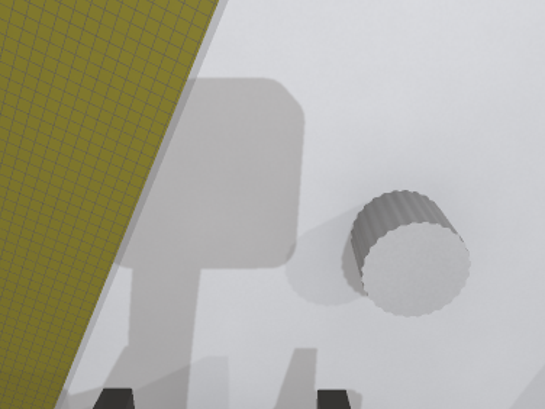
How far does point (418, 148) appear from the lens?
0.414 feet

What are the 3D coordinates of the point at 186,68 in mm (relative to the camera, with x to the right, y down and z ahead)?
(-128, -202, 787)

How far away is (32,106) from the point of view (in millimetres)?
812

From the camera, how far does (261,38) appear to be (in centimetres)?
11.8

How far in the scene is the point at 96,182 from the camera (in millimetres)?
856

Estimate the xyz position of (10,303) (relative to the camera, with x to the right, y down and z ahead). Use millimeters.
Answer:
(-483, 184, 948)

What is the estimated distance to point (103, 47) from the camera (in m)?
0.777

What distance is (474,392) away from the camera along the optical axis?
0.509ft

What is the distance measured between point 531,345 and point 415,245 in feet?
0.216

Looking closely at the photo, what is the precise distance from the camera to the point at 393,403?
0.157 metres

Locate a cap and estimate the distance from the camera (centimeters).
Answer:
[409, 254], 11.5 centimeters

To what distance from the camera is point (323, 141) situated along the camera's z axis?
126 millimetres
